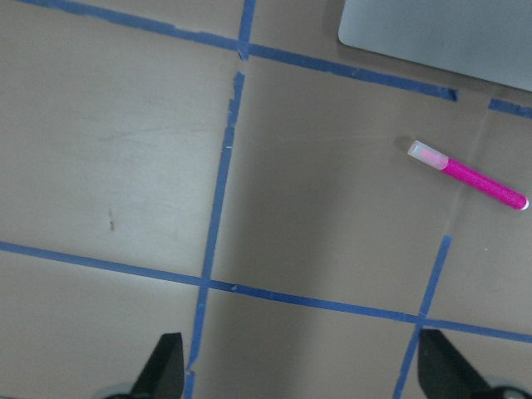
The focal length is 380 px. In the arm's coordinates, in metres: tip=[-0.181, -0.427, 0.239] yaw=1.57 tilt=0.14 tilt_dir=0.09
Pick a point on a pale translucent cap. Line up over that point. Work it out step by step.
Pale translucent cap: pixel (431, 157)
Where the gripper would land: (277, 200)
Gap right in the picture: about 0.153 m
Gap up in the picture: about 0.044 m
Picture right, in the arm's axes = (cos(yaw), sin(yaw)) = (cos(1.57), sin(1.57)) = (0.001, 1.000)
Picture up, in the arm's axes = (-sin(yaw), cos(yaw)) = (-1.000, 0.001)
Move = gap right * picture right + gap up * picture up = 0.153 * (0.001, 1.000) + 0.044 * (-1.000, 0.001) = (-0.044, 0.153) m
New position = tip + move = (-0.181, -0.427) + (-0.044, 0.153) = (-0.225, -0.274) m
Length of the move = sqrt((-0.044)^2 + 0.153^2) = 0.159 m
Lined up to begin with (within 0.02 m)? 0.159 >= 0.02, so no
